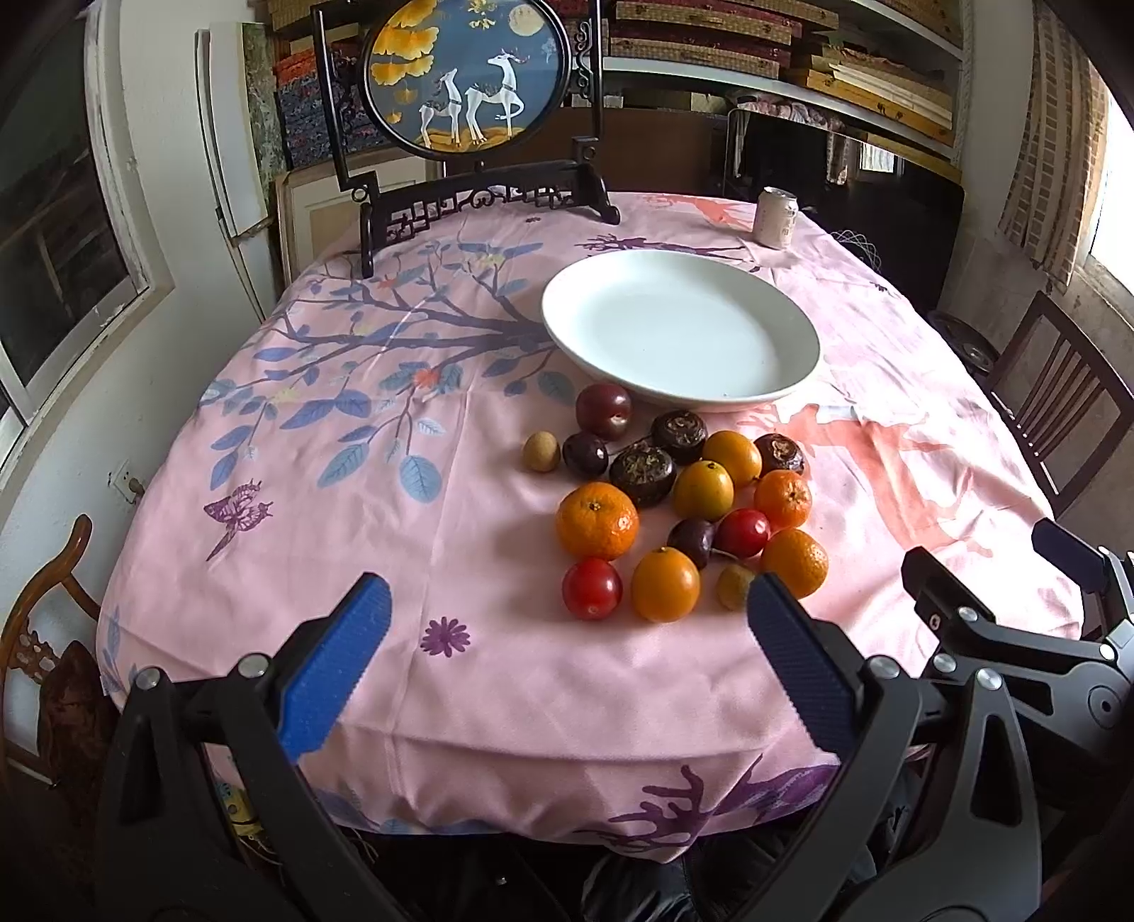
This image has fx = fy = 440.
<question>The large orange mandarin near column 793, row 555 lands on which side, left or right, if the image is flipped top-to-bottom?
(1) right (2) left</question>
<answer>(1) right</answer>
<question>Rotate this picture by 180°. Which side is the orange fruit near column 596, row 520 on relative to the large orange mandarin near column 793, row 555, left or right?
(1) right (2) left</question>
<answer>(1) right</answer>
